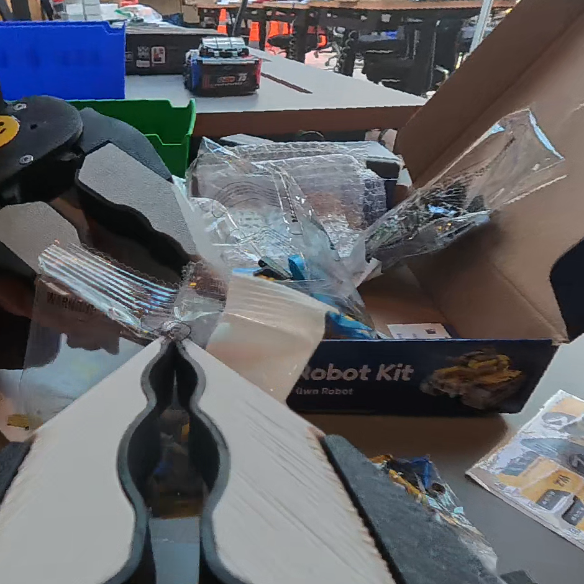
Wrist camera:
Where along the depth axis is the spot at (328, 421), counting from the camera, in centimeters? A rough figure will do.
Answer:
34
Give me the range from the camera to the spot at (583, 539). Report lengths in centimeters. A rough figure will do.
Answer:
28
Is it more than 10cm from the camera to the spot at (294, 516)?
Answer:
No
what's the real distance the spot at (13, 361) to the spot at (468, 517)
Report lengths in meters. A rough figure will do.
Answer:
0.30
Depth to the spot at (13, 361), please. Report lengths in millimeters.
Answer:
315
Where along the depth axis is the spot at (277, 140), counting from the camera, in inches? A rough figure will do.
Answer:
34
